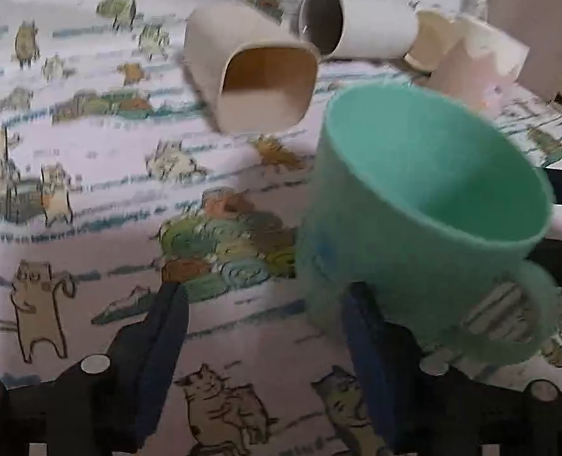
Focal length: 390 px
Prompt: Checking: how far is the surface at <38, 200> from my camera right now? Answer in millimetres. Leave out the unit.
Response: 183

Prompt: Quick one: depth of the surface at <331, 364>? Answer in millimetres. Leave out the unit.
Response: 158

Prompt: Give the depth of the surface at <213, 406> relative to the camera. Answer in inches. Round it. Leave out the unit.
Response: 5

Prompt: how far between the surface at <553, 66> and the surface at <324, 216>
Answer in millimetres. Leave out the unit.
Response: 549

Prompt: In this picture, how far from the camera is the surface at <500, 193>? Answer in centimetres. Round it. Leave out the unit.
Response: 15

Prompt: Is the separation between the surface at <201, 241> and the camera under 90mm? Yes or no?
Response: no

